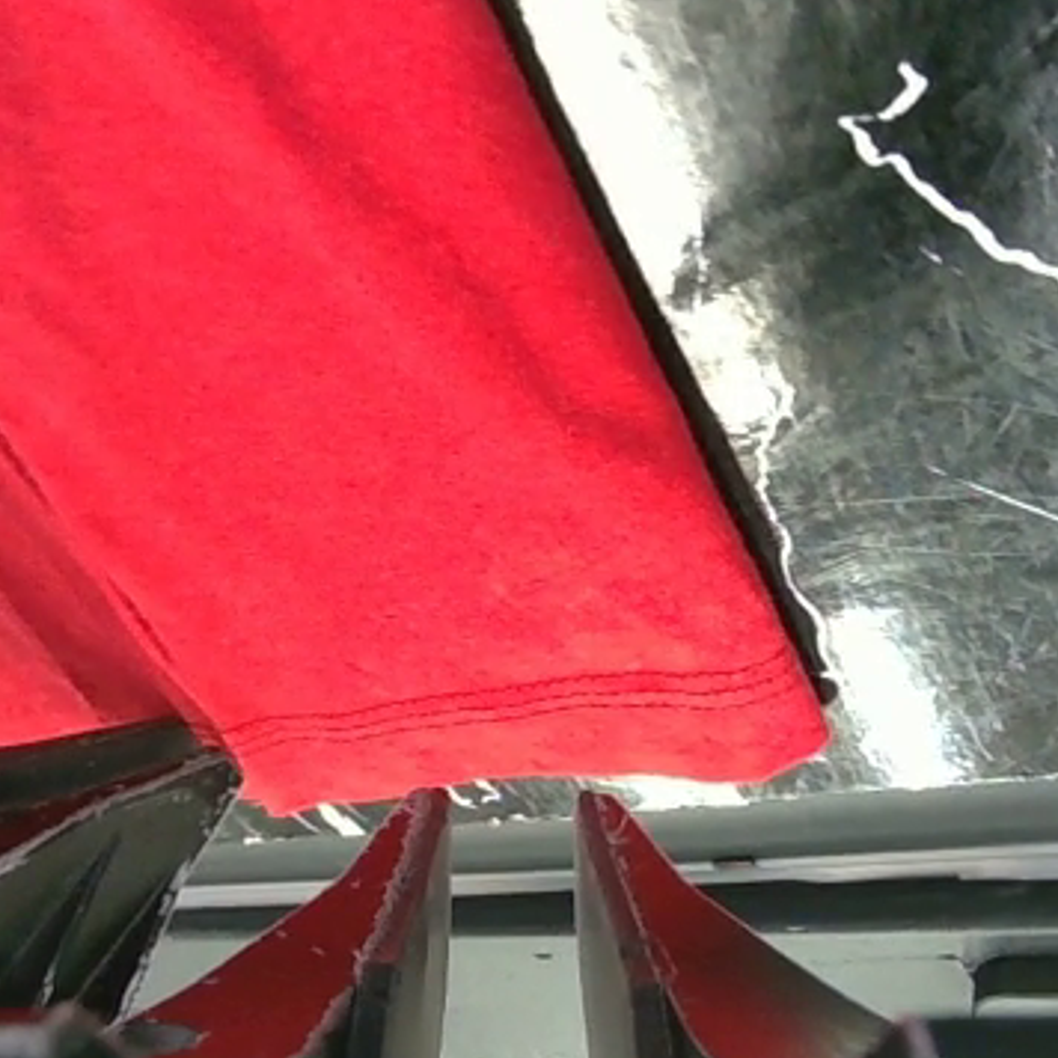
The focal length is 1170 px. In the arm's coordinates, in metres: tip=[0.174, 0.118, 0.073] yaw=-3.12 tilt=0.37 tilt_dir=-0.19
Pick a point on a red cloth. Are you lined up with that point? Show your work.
Red cloth: at (126, 322)
Spot straight below the gripper: (635, 547)
Offset right in the image ≈ -0.086 m
Offset up in the image ≈ 0.025 m
Image right, in the arm's axes = (cos(yaw), sin(yaw)) = (cos(-3.12), sin(-3.12)) = (-1.000, -0.022)
Image up, in the arm's axes = (-sin(yaw), cos(yaw)) = (0.022, -1.000)
Move = offset right · image right + offset up · image up = -0.086 · (-1.000, -0.022) + 0.025 · (0.022, -1.000) = (0.087, -0.023) m
Goal = tip + move = (0.174, 0.118) + (0.087, -0.023) = (0.261, 0.095) m
Length of the move = √(0.087² + (-0.023)²) = 0.090 m
Lined up (within 0.02 m)? 0.090 ≥ 0.02, so no
